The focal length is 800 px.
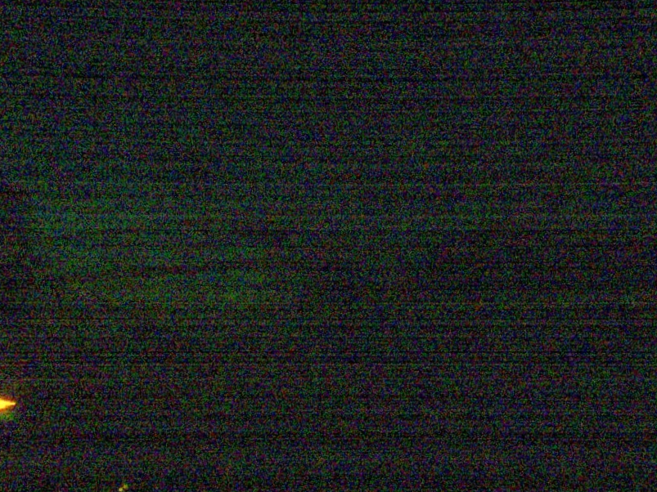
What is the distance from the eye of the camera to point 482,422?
13.3 m

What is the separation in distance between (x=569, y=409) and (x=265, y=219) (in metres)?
7.45

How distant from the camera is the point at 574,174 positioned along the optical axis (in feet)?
42.4

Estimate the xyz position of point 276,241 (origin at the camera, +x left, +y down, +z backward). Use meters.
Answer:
(1.03, -0.07, -16.43)

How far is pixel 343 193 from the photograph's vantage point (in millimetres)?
15708

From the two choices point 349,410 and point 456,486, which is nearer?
point 456,486

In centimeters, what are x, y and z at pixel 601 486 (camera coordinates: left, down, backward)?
(-292, 246, -822)

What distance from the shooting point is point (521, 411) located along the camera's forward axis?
1204 centimetres

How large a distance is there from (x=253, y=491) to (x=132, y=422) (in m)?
8.52

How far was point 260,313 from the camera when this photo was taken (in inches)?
642

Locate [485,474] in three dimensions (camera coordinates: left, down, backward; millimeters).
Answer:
(-1831, 2553, -9056)

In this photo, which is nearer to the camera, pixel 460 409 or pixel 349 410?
pixel 460 409

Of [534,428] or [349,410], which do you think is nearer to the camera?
[534,428]

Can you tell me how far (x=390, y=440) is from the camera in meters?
12.5

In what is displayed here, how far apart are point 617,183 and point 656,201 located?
67 centimetres

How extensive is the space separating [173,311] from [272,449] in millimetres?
6855

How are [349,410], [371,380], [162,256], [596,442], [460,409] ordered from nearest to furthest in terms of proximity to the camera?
1. [596,442]
2. [460,409]
3. [371,380]
4. [349,410]
5. [162,256]

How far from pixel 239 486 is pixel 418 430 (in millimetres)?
5445

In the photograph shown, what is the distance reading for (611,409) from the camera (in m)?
11.3

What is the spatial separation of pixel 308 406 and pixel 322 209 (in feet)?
12.1

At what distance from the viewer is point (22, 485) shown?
8761 mm

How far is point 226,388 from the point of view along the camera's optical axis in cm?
1533

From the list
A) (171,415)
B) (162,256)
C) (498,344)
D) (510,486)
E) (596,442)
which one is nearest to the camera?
(510,486)
